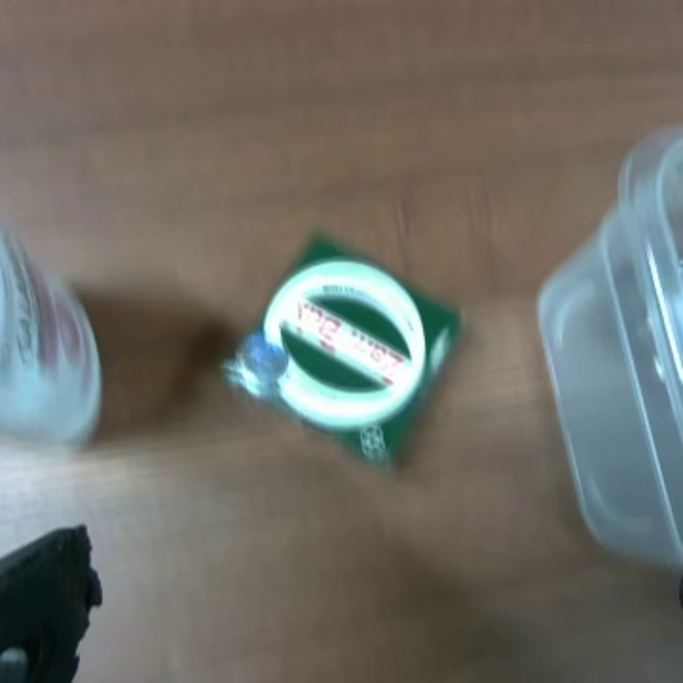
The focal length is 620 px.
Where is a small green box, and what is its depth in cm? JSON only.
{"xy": [342, 357], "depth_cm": 21.2}
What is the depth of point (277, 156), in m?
0.254
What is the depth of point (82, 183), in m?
0.240
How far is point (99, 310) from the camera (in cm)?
22.9
